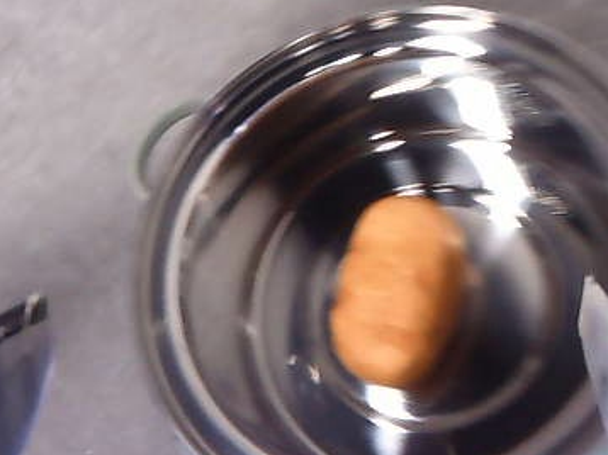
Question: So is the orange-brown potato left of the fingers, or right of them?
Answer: right

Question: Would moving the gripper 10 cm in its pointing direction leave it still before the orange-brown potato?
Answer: Yes.

